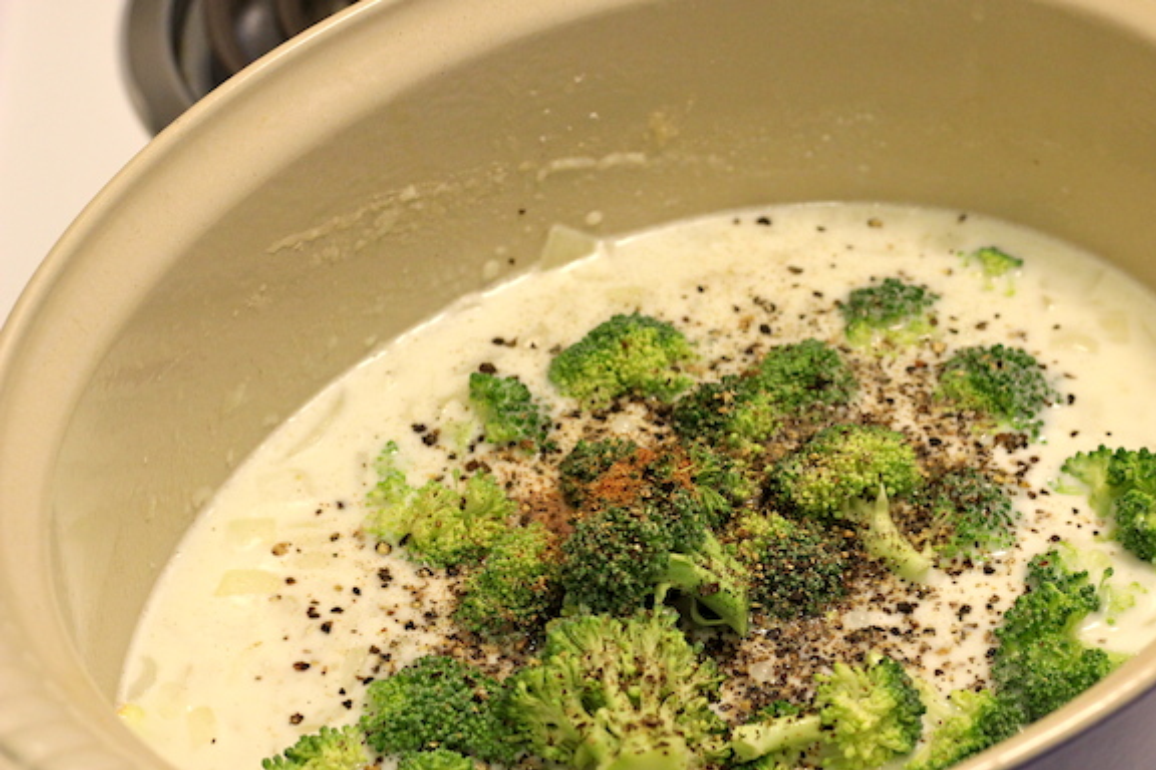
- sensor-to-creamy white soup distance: 587 mm
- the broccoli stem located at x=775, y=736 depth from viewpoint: 468 mm
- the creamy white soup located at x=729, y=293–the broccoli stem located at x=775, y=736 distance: 152 mm
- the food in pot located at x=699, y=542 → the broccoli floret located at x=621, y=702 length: 51 mm
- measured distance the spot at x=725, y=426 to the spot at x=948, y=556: 59 mm
